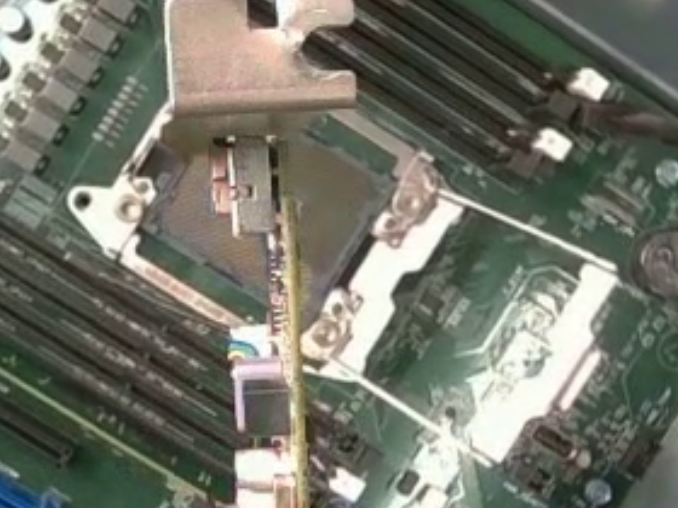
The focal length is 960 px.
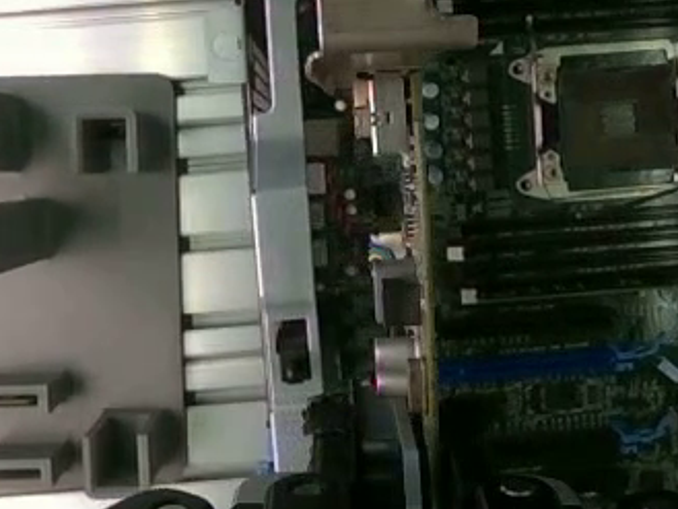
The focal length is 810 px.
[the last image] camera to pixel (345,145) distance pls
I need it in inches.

roughly 15.3 in

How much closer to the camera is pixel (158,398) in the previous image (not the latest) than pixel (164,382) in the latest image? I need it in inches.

5.5 in

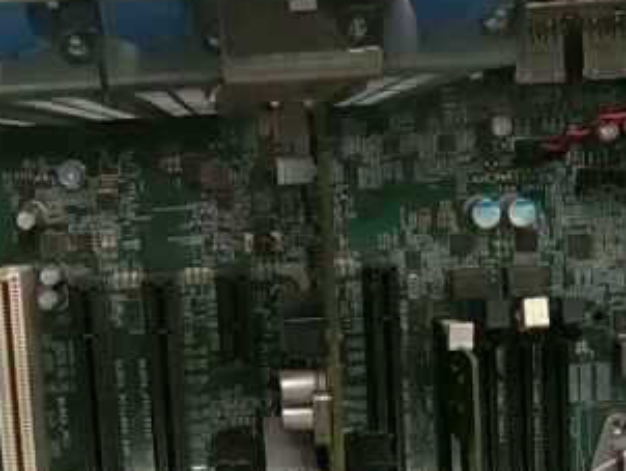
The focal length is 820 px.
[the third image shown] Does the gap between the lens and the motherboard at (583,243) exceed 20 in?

no

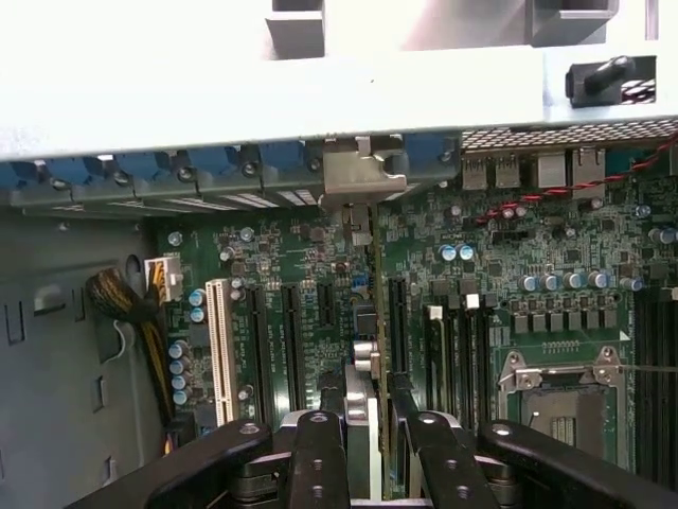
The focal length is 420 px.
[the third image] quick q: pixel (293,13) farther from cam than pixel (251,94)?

no

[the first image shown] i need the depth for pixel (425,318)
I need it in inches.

roughly 11.6 in

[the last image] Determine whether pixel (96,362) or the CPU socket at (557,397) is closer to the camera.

pixel (96,362)

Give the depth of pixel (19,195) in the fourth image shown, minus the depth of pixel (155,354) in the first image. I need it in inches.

-5.9 in

